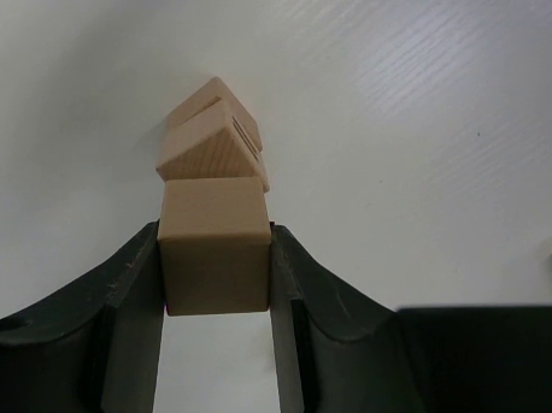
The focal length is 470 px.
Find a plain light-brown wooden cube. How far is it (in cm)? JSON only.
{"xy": [213, 224], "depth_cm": 13.1}
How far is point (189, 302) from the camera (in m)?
0.137
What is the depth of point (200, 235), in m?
0.127
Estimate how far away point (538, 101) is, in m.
0.220
